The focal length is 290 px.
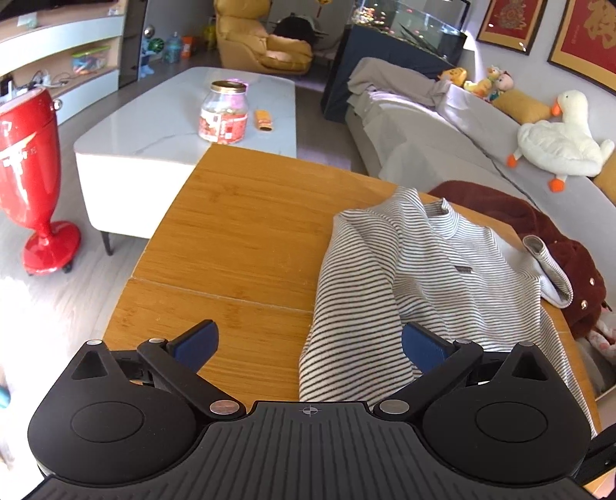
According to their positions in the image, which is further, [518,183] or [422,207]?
[518,183]

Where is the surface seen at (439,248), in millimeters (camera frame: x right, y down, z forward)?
(141, -6, 288)

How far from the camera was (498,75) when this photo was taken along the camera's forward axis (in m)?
1.356

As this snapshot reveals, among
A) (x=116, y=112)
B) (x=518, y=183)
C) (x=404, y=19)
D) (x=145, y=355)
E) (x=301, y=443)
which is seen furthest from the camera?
(x=404, y=19)

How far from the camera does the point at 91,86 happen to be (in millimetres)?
1455

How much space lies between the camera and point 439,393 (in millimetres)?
64

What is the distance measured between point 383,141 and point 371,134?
0.481 feet

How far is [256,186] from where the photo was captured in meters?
0.334

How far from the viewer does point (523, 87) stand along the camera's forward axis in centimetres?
121.3

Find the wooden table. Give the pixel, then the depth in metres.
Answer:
[239, 231], 0.274 metres

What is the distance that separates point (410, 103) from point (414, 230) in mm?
1640

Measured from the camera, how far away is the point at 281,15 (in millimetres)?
4091

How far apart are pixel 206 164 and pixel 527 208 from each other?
743mm

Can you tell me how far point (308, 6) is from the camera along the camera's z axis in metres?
3.993

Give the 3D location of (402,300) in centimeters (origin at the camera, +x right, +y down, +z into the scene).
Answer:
(7.7, 3.8, 22.7)

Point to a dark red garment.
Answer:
(558, 250)

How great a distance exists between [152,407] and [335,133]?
7.131ft

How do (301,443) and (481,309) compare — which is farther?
(481,309)

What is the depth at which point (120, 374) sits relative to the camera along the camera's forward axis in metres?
0.063
